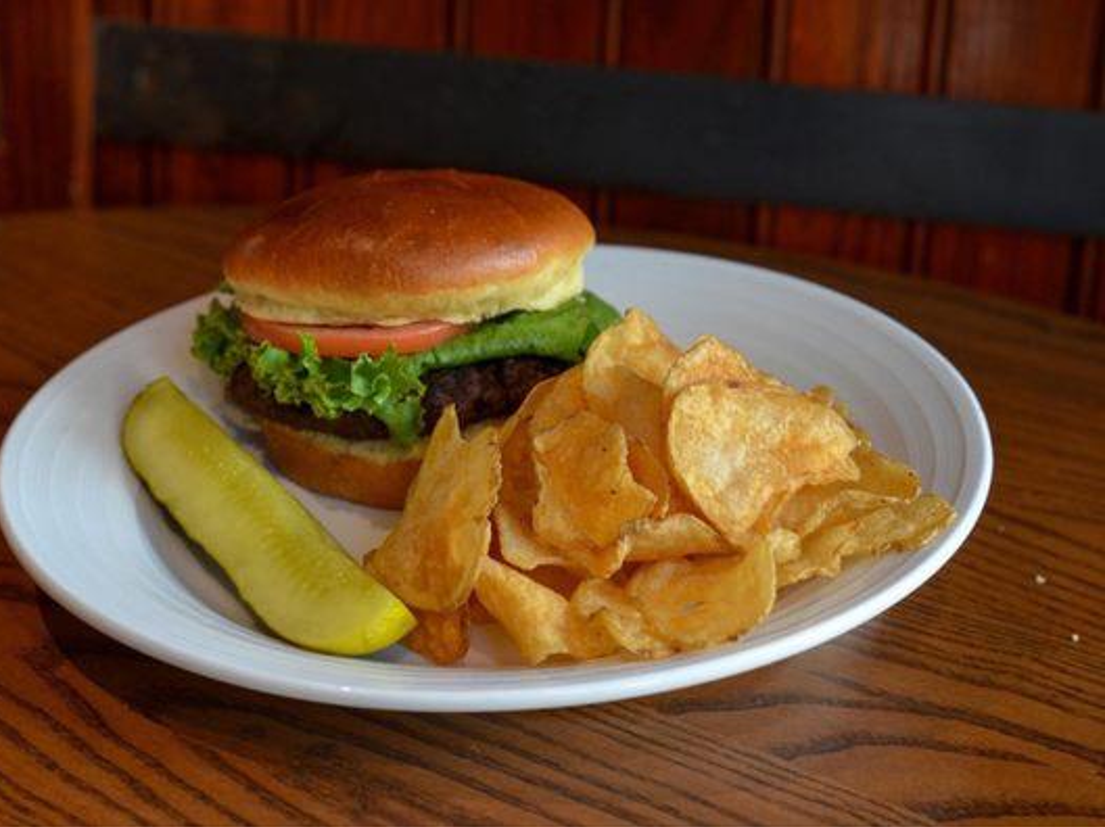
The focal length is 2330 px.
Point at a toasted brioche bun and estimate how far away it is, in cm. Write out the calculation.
Pixel: (412, 249)
Opposite edges: (224, 266), (592, 237)
Size in pixels = sqrt((592 - 224)^2 + (266 - 237)^2) = 369 px
Physical size ≈ 11.5 cm
Distance = focal length * physical size / size in pixels = 2330 * 11.5 / 369 = 72.6 cm
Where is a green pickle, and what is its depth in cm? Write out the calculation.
Pixel: (257, 529)
Opposite edges: (130, 406), (377, 650)
Size in pixels = sqrt((377 - 130)^2 + (650 - 406)^2) = 347 px
Physical size ≈ 9.7 cm
Distance = focal length * physical size / size in pixels = 2330 * 9.7 / 347 = 65.1 cm
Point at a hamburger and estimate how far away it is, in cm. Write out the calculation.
Pixel: (397, 320)
Opposite edges: (226, 387), (594, 232)
Size in pixels = sqrt((594 - 226)^2 + (387 - 232)^2) = 399 px
Physical size ≈ 12.5 cm
Distance = focal length * physical size / size in pixels = 2330 * 12.5 / 399 = 73.0 cm
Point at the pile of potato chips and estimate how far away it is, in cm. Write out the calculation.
Pixel: (642, 508)
Opposite edges: (366, 562), (905, 466)
Size in pixels = sqrt((905 - 366)^2 + (562 - 466)^2) = 547 px
Physical size ≈ 14.3 cm
Distance = focal length * physical size / size in pixels = 2330 * 14.3 / 547 = 60.9 cm
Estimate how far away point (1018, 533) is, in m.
0.68
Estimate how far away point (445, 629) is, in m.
0.60
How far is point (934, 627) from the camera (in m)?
0.62
